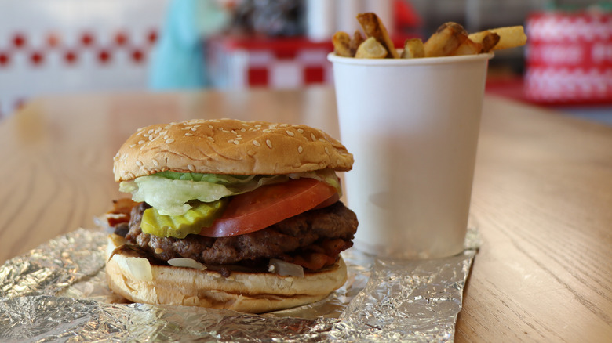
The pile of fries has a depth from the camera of 47cm.
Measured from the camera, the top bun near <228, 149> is 43cm away.
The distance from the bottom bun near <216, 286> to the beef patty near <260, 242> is 3cm.
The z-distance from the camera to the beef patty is 44cm.
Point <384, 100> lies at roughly 48cm from the camera.
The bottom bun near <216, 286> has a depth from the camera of 44cm.
